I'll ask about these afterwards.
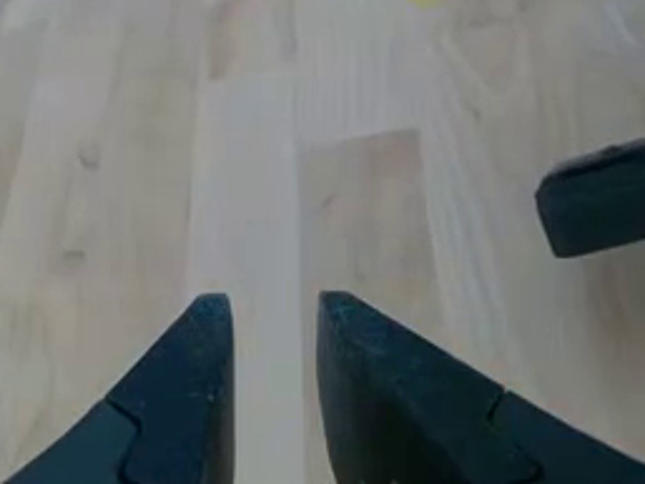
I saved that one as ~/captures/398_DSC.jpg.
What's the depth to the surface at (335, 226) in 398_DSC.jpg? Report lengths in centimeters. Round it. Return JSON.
{"result_cm": 32}

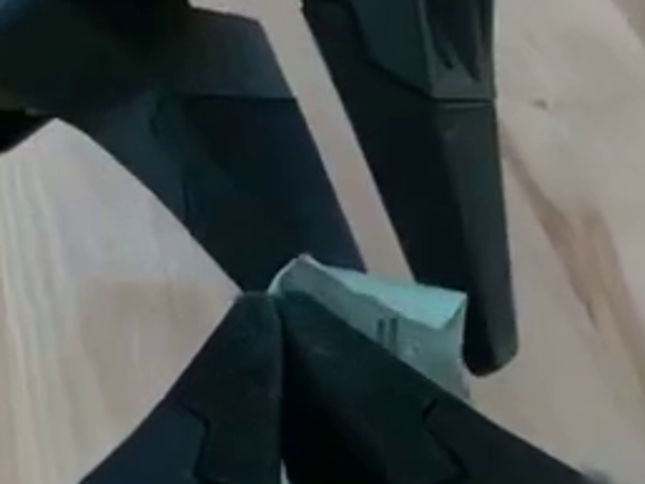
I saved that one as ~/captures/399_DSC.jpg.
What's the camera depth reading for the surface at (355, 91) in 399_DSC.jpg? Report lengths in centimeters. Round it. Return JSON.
{"result_cm": 12}

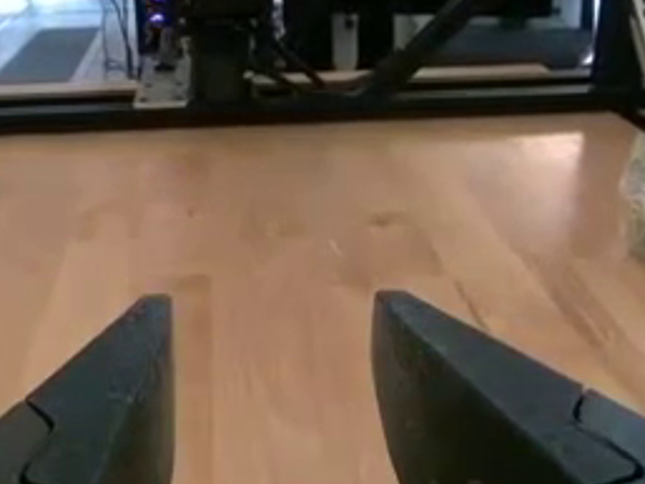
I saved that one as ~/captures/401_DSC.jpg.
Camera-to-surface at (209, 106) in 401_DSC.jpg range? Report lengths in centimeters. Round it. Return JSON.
{"result_cm": 76}

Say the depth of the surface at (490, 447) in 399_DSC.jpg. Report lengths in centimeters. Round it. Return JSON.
{"result_cm": 7}

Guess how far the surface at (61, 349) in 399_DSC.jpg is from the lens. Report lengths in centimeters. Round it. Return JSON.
{"result_cm": 21}

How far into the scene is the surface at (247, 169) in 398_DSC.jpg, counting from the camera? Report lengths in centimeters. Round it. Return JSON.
{"result_cm": 34}

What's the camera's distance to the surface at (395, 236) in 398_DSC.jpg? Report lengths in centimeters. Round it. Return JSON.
{"result_cm": 31}

